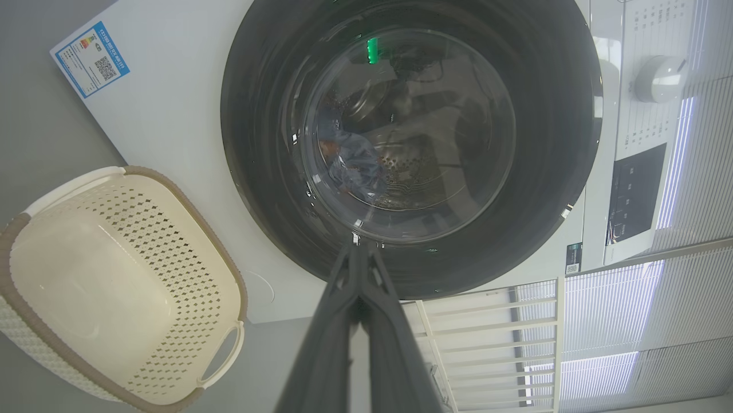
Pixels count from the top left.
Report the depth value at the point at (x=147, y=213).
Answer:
about 417 mm
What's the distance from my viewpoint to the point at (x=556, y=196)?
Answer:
about 361 mm
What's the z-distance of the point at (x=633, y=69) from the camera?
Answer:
about 321 mm
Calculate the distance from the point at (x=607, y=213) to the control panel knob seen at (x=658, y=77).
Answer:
about 194 mm
